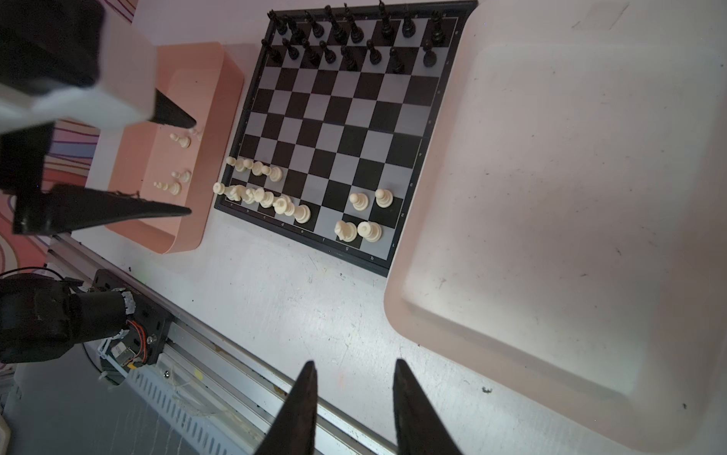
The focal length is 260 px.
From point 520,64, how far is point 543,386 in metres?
0.25

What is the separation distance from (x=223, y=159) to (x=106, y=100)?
0.29 metres

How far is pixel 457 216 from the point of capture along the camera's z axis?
0.24m

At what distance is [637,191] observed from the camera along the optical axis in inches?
7.84

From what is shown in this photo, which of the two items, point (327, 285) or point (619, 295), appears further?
point (327, 285)

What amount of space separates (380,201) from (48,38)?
0.20m

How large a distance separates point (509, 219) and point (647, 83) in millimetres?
134

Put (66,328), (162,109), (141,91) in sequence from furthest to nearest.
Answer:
(66,328) → (162,109) → (141,91)

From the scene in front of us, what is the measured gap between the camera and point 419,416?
67 mm

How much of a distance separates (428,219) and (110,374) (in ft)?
1.71

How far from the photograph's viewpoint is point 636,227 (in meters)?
0.20

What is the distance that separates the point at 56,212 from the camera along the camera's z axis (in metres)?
0.12

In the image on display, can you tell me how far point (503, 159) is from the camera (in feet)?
0.76

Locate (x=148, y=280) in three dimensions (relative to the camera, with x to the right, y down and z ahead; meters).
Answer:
(-0.333, 0.076, 0.384)

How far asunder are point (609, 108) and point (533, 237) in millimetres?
109

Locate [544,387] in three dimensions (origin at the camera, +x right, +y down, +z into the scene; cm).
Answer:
(13.1, 10.9, 19.4)

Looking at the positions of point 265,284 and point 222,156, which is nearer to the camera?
point 265,284

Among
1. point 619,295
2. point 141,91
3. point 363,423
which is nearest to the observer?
point 141,91

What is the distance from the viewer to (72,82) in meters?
0.08

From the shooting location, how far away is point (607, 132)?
0.21 meters

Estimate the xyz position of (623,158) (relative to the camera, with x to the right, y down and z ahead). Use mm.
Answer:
(195, -49, 204)

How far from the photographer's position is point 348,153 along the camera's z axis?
0.869ft

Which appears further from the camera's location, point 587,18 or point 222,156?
point 222,156
